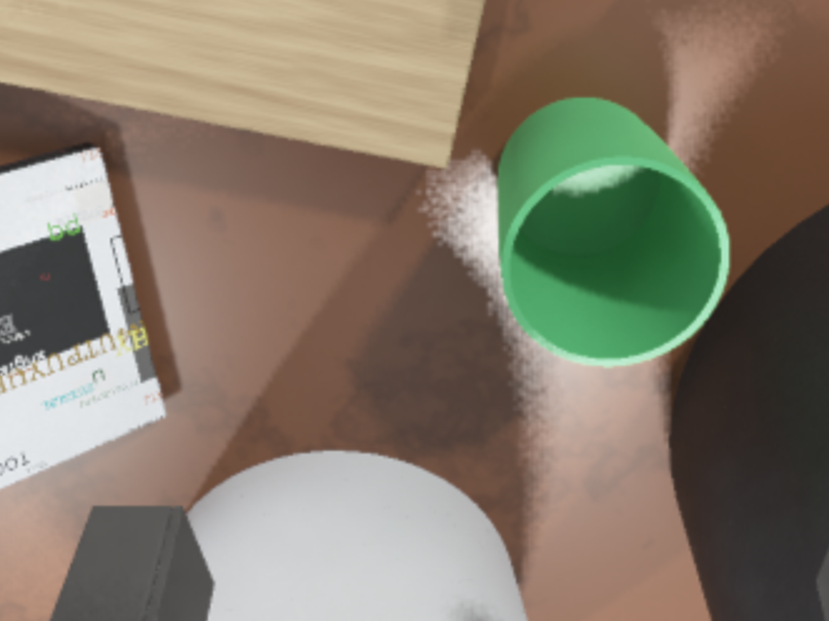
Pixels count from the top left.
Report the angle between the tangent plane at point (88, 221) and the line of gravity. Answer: 54 deg
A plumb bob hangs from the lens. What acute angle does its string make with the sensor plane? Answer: 63 deg
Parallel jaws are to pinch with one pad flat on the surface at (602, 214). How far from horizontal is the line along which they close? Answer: 90 deg
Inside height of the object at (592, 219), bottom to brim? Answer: 1.5 in
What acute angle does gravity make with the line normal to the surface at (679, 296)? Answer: 88 deg
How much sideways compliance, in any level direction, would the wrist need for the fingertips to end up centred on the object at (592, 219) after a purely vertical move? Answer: 0.8 in
